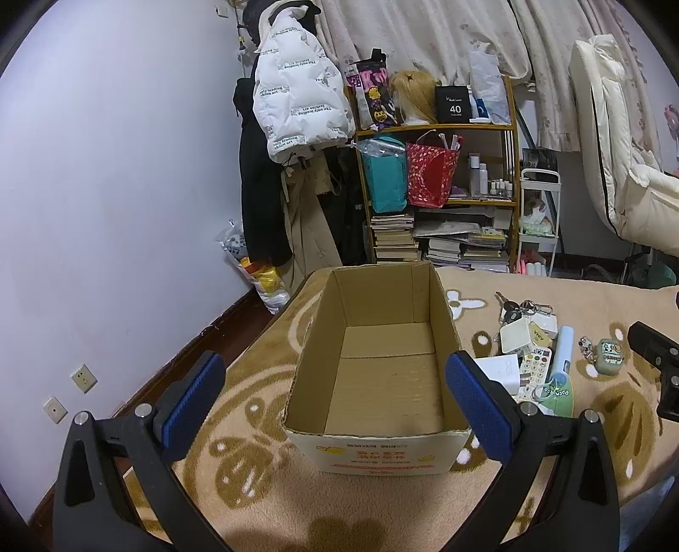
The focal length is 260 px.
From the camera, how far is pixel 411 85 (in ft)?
2.678

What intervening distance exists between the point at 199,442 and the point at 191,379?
0.967 ft

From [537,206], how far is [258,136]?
3.956 ft

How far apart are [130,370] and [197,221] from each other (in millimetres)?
699

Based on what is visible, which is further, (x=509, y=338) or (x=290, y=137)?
(x=290, y=137)

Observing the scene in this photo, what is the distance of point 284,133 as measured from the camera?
2.344 ft

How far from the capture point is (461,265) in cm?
110.3

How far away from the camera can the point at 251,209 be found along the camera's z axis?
100.7 cm

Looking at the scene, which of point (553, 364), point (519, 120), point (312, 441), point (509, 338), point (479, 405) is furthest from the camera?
point (519, 120)

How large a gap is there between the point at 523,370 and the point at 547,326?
0.109m

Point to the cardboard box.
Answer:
(376,369)

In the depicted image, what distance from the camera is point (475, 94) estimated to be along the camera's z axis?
0.753m

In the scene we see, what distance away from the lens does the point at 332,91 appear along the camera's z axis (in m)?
0.750

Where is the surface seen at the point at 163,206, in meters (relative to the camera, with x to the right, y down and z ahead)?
(-0.687, -0.282, 0.852)

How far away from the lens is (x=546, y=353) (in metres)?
0.260

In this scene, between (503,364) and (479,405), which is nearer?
(479,405)

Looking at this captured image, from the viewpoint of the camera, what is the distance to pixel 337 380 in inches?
12.95

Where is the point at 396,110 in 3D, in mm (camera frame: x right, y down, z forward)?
(260, -715, 937)
